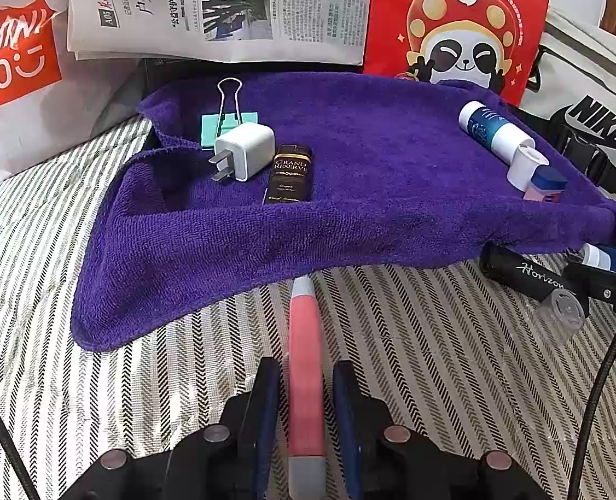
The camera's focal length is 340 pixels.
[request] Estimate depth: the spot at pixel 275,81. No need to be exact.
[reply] approximately 0.27 metres
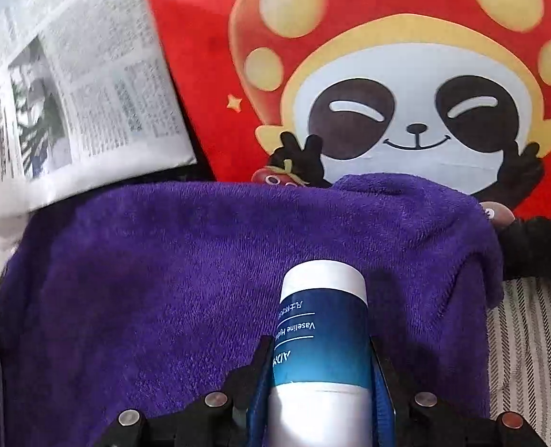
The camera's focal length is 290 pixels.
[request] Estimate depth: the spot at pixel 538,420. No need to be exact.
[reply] approximately 0.07 metres
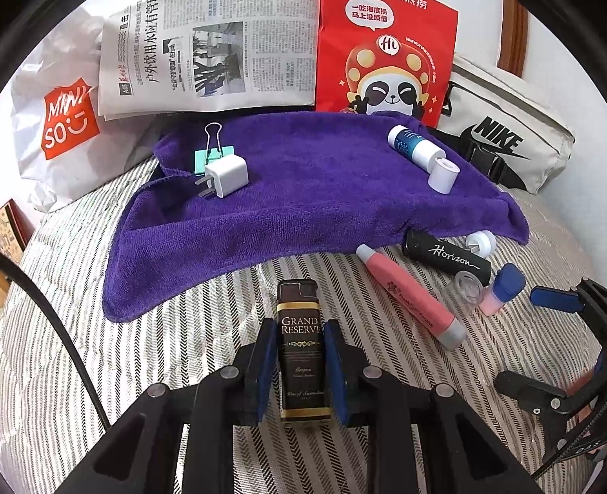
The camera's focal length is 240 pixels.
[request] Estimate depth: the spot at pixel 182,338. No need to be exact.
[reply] approximately 0.12 metres
